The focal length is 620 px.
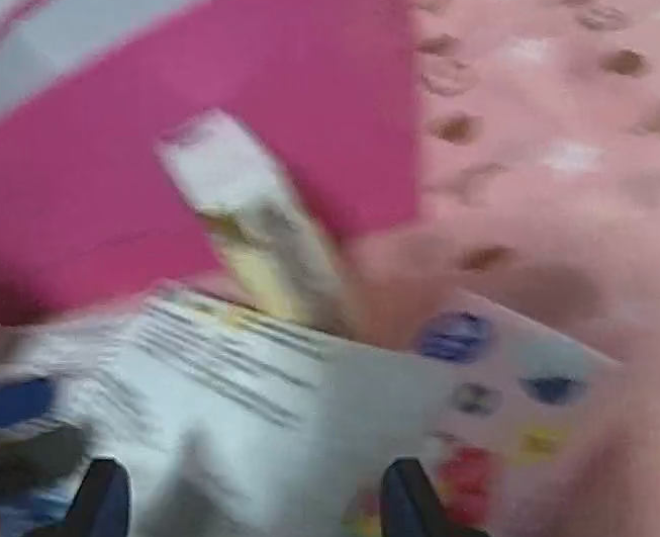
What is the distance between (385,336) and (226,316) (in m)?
0.05

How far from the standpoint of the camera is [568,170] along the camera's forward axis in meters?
0.20

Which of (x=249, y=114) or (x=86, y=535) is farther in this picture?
(x=249, y=114)

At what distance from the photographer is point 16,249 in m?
0.25

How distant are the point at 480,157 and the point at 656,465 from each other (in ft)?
0.45

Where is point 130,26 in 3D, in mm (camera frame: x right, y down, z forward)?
(-142, -182, 422)

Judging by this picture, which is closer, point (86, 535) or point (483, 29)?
point (86, 535)

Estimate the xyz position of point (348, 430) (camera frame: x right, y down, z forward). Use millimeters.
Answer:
(5, 38, 143)

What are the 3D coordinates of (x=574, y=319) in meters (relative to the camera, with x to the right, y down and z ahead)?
(0.069, 0.013, 0.166)

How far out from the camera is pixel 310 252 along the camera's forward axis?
164 millimetres

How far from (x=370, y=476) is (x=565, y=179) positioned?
12.6cm

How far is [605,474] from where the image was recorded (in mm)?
133

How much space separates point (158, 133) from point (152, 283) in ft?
0.28

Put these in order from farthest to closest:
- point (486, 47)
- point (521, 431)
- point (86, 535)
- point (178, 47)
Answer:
point (486, 47), point (178, 47), point (521, 431), point (86, 535)

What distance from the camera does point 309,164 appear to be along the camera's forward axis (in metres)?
0.20

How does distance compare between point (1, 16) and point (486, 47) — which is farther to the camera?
point (1, 16)

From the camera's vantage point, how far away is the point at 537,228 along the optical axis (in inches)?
7.65

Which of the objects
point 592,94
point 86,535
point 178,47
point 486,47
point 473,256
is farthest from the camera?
point 486,47

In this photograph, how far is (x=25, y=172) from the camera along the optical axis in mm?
216

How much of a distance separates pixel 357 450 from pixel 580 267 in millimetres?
89

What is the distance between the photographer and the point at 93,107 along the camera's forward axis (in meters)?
0.19

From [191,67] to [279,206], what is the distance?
59 mm

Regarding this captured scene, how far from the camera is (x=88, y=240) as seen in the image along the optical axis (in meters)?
0.25
